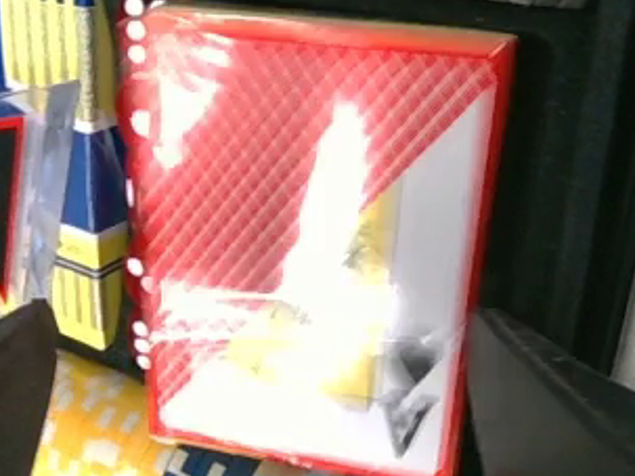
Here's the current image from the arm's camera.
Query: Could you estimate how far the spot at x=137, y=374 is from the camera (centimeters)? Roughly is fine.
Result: Roughly 21 cm from the viewpoint.
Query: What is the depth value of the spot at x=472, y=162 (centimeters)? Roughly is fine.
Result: The camera is 14 cm from the spot at x=472, y=162.
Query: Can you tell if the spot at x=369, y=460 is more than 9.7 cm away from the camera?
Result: Yes
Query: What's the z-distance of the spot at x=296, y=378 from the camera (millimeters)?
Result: About 164 mm.
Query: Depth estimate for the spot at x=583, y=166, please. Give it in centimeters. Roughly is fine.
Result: Its depth is about 12 cm.
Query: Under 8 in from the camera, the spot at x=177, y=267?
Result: Yes
